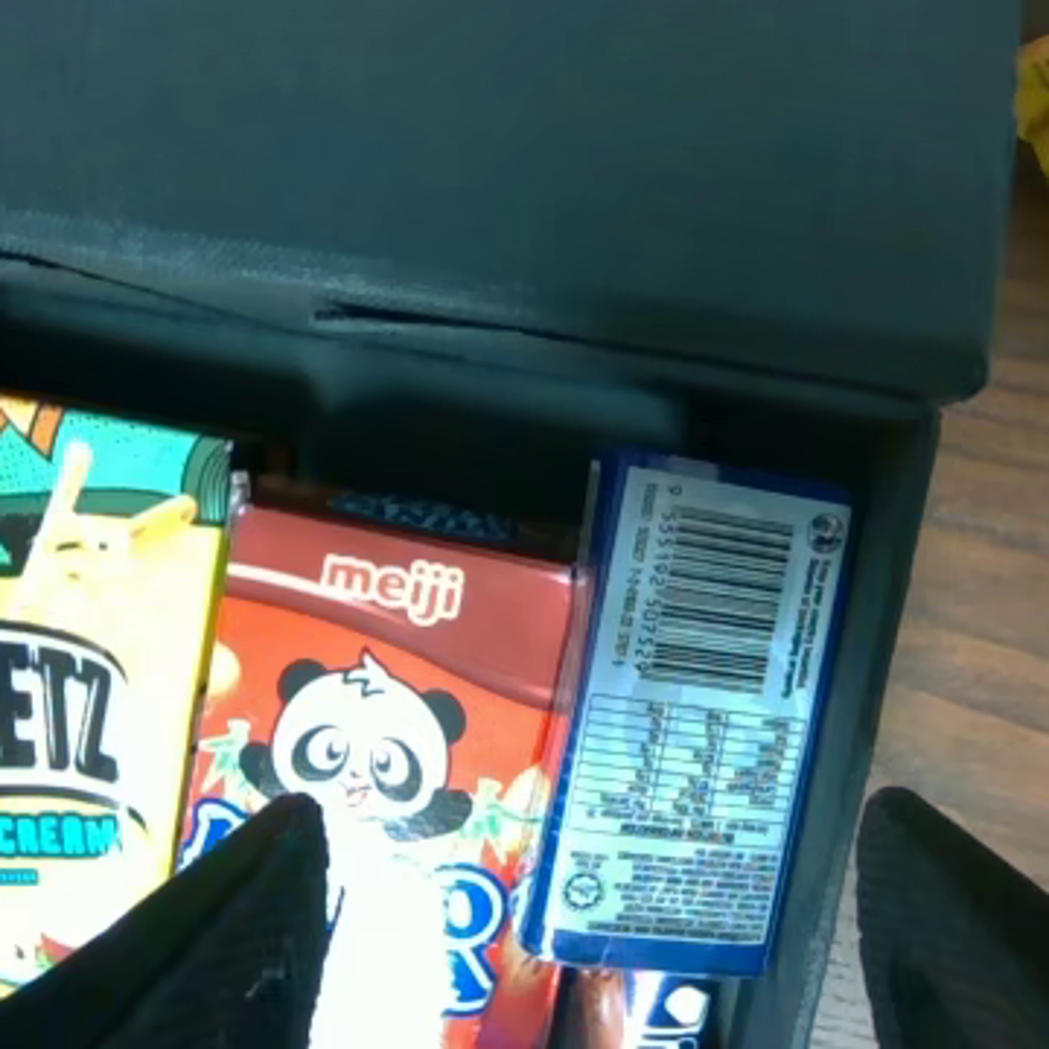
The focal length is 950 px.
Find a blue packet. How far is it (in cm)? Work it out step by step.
Position in the image: (692, 700)
Edge pixels: (647, 969), (734, 469)
Size in the image = √((734 − 647)² + (969 − 469)²) = 508 px
Physical size ≈ 7.4 cm
Distance from the camera = focal length × physical size / size in the image = 950 × 7.4 / 508 = 13.8 cm
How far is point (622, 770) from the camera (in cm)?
13.6
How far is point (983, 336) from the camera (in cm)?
10.3
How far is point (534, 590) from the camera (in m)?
0.15
